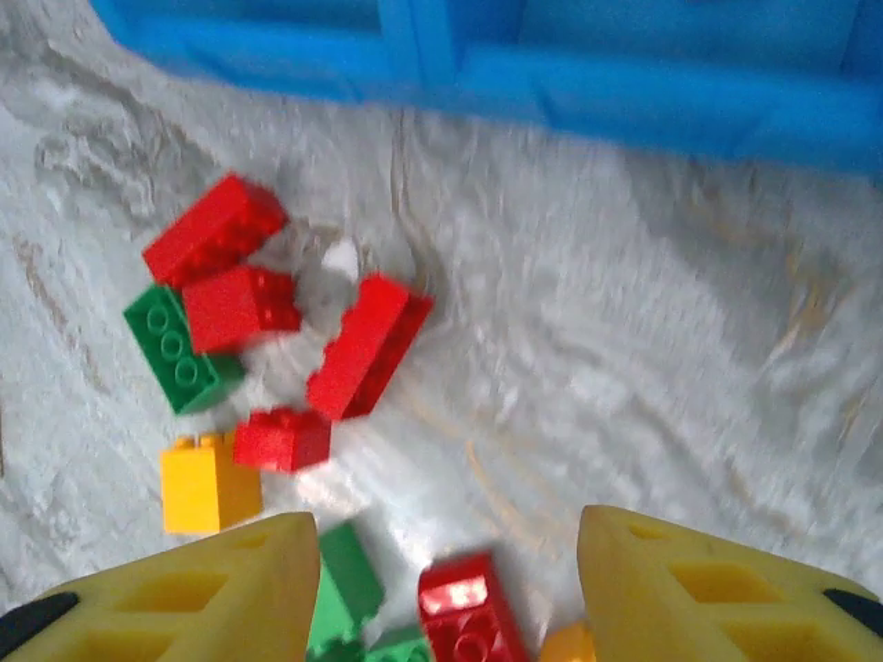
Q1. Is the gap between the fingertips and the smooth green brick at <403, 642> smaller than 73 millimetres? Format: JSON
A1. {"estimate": false}

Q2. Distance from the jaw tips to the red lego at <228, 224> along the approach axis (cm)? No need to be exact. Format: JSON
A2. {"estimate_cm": 18}

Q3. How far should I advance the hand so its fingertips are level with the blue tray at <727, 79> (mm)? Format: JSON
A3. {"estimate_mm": 110}

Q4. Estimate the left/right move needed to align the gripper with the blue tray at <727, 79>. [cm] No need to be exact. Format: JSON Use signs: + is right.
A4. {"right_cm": 9}

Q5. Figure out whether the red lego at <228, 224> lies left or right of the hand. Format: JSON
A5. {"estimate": "left"}

